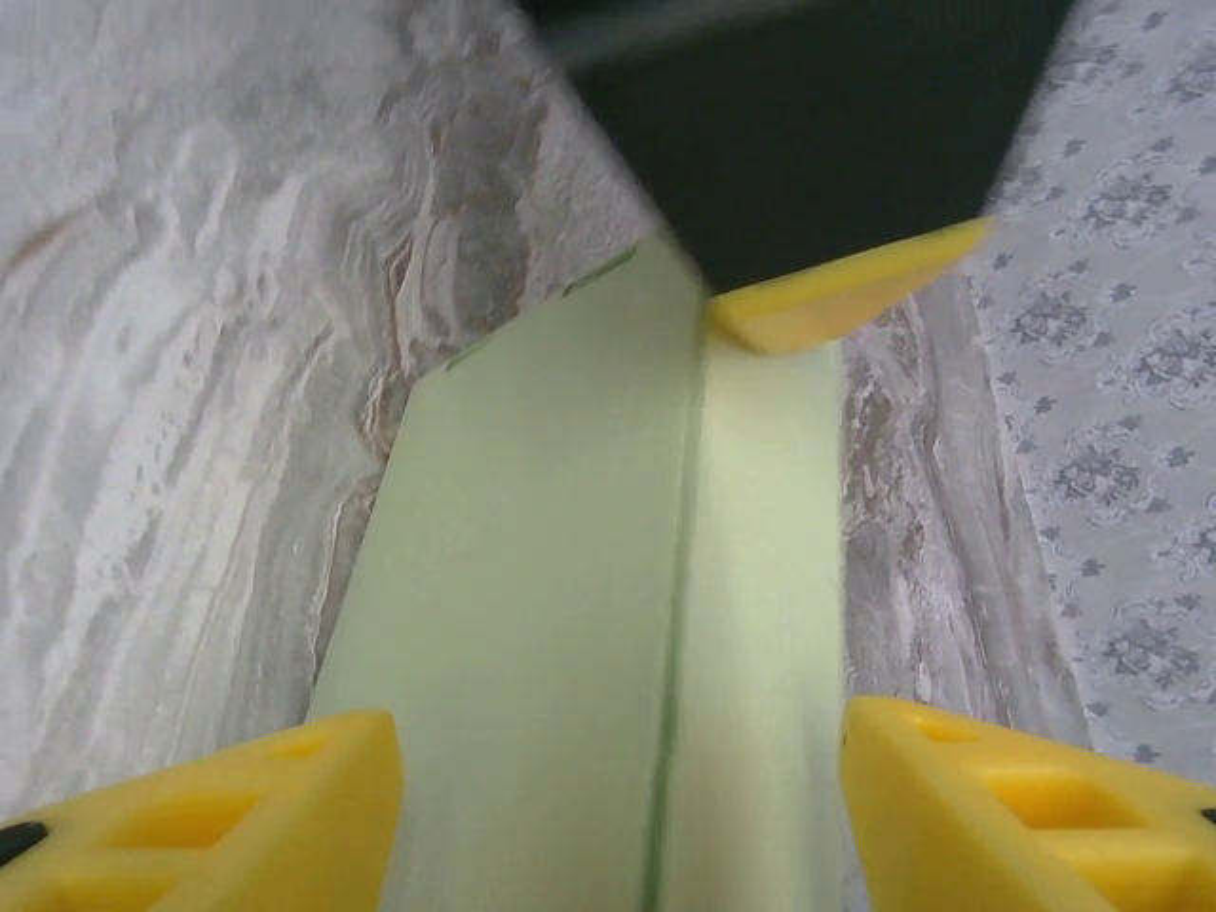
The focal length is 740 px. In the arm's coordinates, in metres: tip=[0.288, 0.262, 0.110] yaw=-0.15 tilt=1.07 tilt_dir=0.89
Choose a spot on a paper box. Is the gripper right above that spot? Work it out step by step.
Paper box: at (553, 572)
Where the gripper would land: (555, 742)
Offset right in the image ≈ 0.003 m
Offset up in the image ≈ 0.026 m
Image right, in the arm's axes = (cos(yaw), sin(yaw)) = (cos(-0.15), sin(-0.15)) = (0.989, -0.149)
Image up, in the arm's axes = (-sin(yaw), cos(yaw)) = (0.149, 0.989)
Move = offset right · image right + offset up · image up = 0.003 · (0.989, -0.149) + 0.026 · (0.149, 0.989) = (0.007, 0.025) m
New position = tip + move = (0.288, 0.262) + (0.007, 0.025) = (0.295, 0.287) m
Length of the move = √(0.007² + 0.025²) = 0.026 m
Lined up (within 0.02 m)? 0.026 ≥ 0.02, so no
